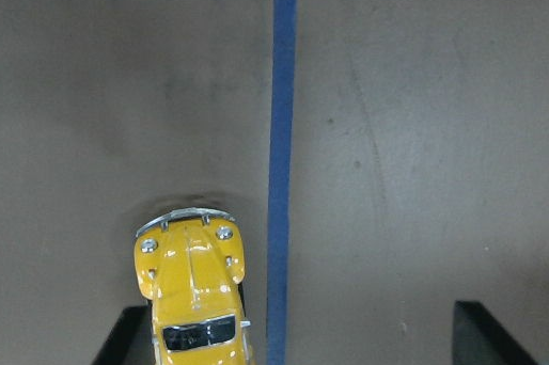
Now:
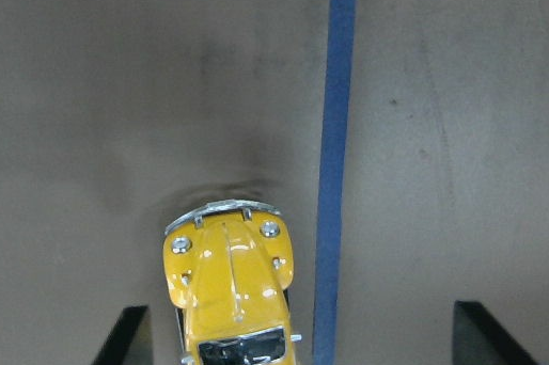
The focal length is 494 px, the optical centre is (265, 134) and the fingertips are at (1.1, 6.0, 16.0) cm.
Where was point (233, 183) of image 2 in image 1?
[194, 193]
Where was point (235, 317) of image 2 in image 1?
[193, 306]
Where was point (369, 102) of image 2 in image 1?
[309, 121]
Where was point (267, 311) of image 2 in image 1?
[221, 301]
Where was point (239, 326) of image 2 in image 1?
[197, 313]
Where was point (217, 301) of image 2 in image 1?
[178, 292]
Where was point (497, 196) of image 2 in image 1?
[424, 201]
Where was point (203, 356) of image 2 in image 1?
[166, 339]
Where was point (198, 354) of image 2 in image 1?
[162, 337]
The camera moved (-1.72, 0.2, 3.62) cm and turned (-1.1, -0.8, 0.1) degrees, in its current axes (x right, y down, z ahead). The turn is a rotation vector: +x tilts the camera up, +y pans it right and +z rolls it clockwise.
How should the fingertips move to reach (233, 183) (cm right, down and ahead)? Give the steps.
Same point in image 1: (194, 193)
Lens distortion: small
Corrected for the turn = (194, 193) rotated by (1.1, 0.8, -0.1) degrees = (201, 183)
Parallax in x = 201 - 233 = -32 px
Pixels from centre = 201 - 265 = -64 px
Depth = (focal length × move right - pixels from centre × move ahead) / parallax = (494 × (-1.72) - (-64) × 3.62) / (-32) = (-849.68 - (-231.68)) / (-32) = -618 / (-32) = 19.3 cm
Right of the camera = (x - centre x) × depth / focal length = (233 - 265) × 19.3 / 494 = -1.3 cm
Down from the camera = (y - centre y) × depth / focal length = (183 - 134) × 19.3 / 494 = 1.9 cm
Offset = (right, down, depth) - fingertips = (-1.3, 1.9, 19.3) - (1.1, 6.0, 16.0) = (-2.4, -4.1, 3.3) cm
Would the fingertips close on that exact spot? no
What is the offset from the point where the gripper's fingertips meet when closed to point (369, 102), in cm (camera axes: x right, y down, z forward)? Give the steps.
Same point in image 1: (309, 121)
Lens distortion: small
Corrected for the turn = (309, 121) rotated by (1.1, 0.8, -0.1) degrees = (316, 111)
Parallax in x = 316 - 369 = -53 px
Pixels from centre = 316 - 265 = 51 px
Depth = (focal length × move right - pixels from centre × move ahead) / parallax = (494 × (-1.72) - 51 × 3.62) / (-53) = (-849.68 - 184.62) / (-53) = -1034.3 / (-53) = 19.5 cm
Right of the camera = (x - centre x) × depth / focal length = (369 - 265) × 19.5 / 494 = 4.1 cm
Down from the camera = (y - centre y) × depth / focal length = (102 - 134) × 19.5 / 494 = -1.3 cm
Offset = (right, down, depth) - fingertips = (4.1, -1.3, 19.5) - (1.1, 6.0, 16.0) = (3.0, -7.3, 3.5) cm
Would the fingertips close on that exact spot? no
